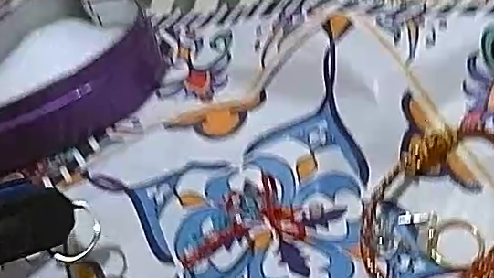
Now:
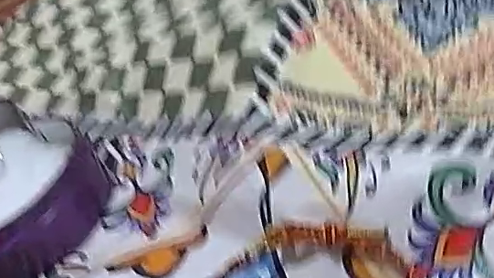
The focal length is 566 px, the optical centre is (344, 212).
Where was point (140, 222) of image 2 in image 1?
[195, 92]
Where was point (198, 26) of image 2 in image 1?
out of view
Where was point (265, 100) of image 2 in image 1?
out of view
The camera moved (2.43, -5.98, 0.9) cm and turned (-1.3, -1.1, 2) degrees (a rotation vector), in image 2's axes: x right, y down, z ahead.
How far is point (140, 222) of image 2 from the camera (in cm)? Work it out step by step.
Same point in image 1: (195, 92)
Lens distortion: too large to triangulate
Depth ~ 23.0 cm
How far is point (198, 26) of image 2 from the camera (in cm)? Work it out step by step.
Same point in image 1: out of view, so can't triangulate
Depth ~ 24.9 cm
